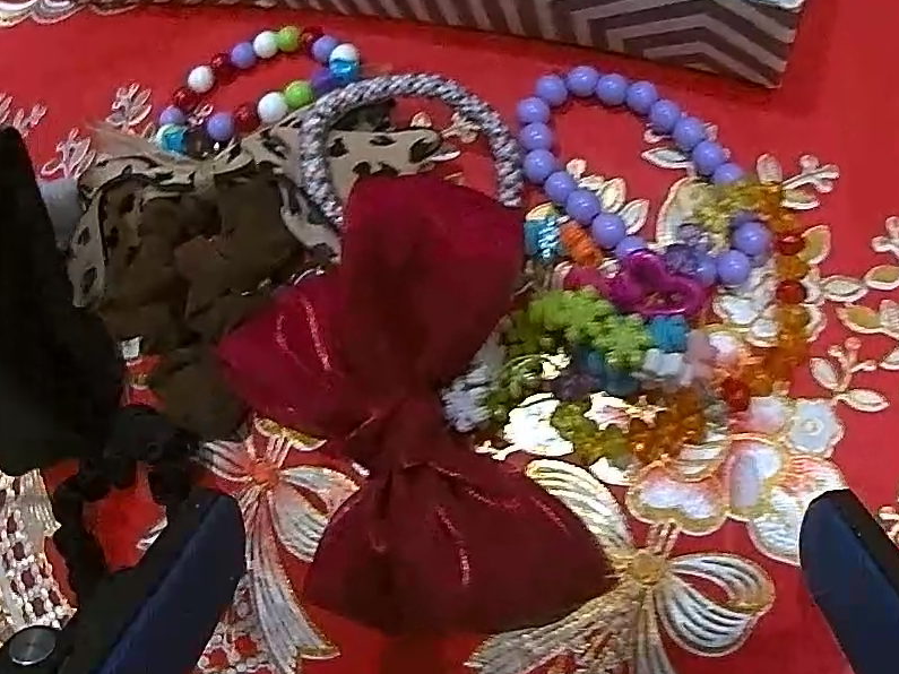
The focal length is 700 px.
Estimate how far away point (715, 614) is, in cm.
14.8
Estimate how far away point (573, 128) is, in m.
0.198
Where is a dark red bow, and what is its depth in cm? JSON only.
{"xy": [451, 538], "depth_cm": 14.8}
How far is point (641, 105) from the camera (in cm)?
19.0
